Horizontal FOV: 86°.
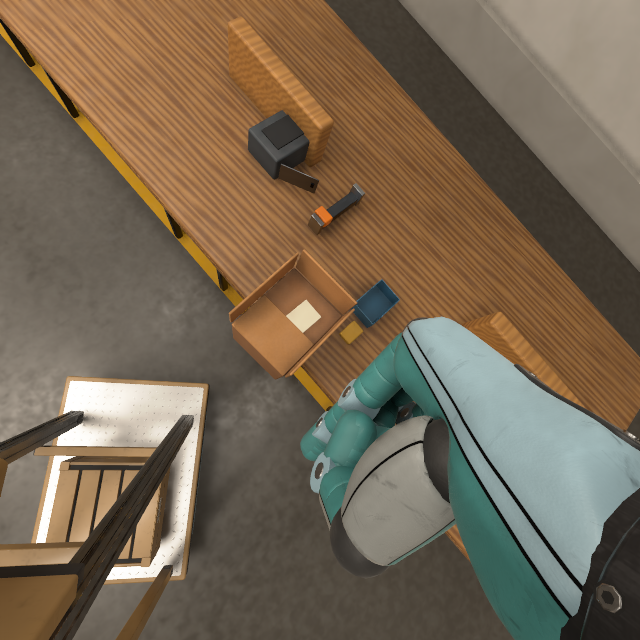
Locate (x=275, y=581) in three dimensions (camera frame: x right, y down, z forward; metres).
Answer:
(-0.202, 1.186, 1.545)

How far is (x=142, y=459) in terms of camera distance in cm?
130.4

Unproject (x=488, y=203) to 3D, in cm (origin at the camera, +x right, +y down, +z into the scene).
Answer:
(66.1, -45.7, 133.6)

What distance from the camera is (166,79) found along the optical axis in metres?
1.138

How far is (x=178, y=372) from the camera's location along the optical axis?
1.640 meters

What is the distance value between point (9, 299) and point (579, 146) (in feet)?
11.118

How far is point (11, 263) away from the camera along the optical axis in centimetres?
157.9

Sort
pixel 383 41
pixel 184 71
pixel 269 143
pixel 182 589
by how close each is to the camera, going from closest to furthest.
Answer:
pixel 269 143, pixel 184 71, pixel 182 589, pixel 383 41

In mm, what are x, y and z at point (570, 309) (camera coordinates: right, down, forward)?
(967, -41, 1315)

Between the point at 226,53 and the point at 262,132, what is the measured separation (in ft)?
1.386

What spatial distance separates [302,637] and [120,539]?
1.403m

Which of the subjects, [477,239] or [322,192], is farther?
[477,239]

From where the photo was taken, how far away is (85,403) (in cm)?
137.9

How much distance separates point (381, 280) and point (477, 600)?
1776 mm

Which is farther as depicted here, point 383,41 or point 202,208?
point 383,41

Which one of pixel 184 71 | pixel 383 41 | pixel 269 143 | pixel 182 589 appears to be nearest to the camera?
pixel 269 143

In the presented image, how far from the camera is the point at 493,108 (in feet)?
8.210

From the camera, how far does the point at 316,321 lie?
86.2cm

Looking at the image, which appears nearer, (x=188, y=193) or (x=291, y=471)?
(x=188, y=193)

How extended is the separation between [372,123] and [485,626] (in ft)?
7.891

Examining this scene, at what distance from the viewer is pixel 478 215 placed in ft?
4.304

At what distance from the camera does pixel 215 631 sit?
145.5 cm

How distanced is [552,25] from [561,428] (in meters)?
2.971
